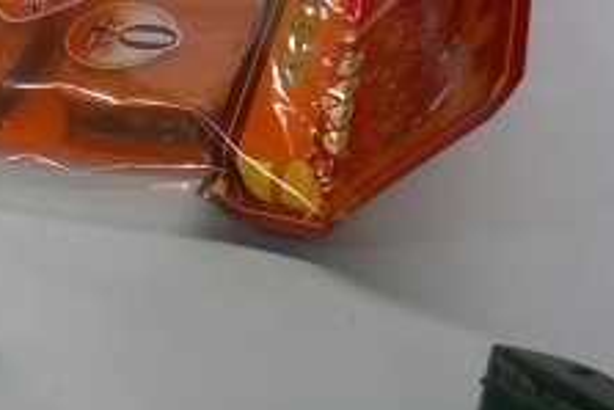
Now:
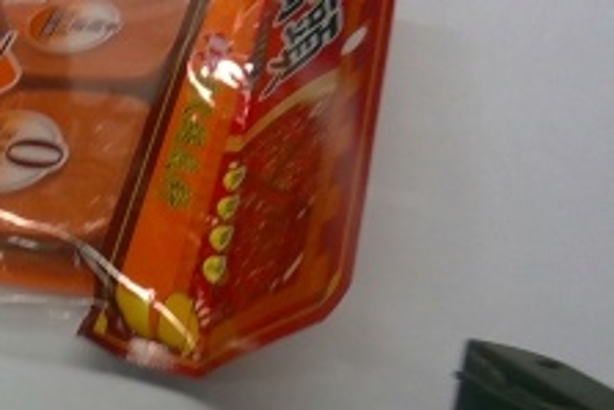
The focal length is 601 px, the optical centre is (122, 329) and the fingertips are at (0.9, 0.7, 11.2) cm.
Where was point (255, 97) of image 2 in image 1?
out of view
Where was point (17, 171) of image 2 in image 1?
[131, 52]
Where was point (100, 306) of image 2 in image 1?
[218, 172]
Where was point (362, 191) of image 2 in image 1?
[524, 11]
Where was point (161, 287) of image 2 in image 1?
[279, 159]
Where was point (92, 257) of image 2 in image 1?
[208, 127]
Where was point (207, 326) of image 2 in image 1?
[330, 191]
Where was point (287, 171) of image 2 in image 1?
[419, 34]
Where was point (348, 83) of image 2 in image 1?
out of view
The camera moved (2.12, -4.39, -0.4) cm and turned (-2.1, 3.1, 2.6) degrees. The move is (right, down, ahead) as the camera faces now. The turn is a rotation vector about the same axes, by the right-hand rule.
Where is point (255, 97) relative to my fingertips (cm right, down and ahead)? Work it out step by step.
Same point in image 1: out of view, so can't triangulate
Depth ~ 20.0 cm
Right of the camera = (x - centre x) * depth / focal length = (255 - 122) * 20.0 / 601 = 4.4 cm
Down from the camera = (y - centre y) * depth / focal length = (97 - 329) * 20.0 / 601 = -7.7 cm
From the fingertips = (right, down, depth) - fingertips = (4.4, -7.7, 20.0) - (0.9, 0.7, 11.2) = (3.5, -8.4, 8.8) cm
Between the fingers? no
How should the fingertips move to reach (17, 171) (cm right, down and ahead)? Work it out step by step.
Same point in image 1: (131, 52)
Lens distortion: small
Corrected for the turn = (131, 52) rotated by (2.1, -3.1, -2.6) degrees = (85, 25)
Parallax in y = 25 - 171 = -146 px
Pixels from centre = 25 - 329 = -304 px
Depth = (focal length * move down - pixels from centre * move ahead) / parallax = (601 * (-4.39) - (-304) * (-0.4)) / (-146) = (-2638.39 - 121.6) / (-146) = -2759.99 / (-146) = 18.9 cm
Right of the camera = (x - centre x) * depth / focal length = (17 - 122) * 18.9 / 601 = -3.3 cm
Down from the camera = (y - centre y) * depth / focal length = (171 - 329) * 18.9 / 601 = -5.0 cm
From the fingertips = (right, down, depth) - fingertips = (-3.3, -5.0, 18.9) - (0.9, 0.7, 11.2) = (-4.2, -5.7, 7.7) cm
Between the fingers? no
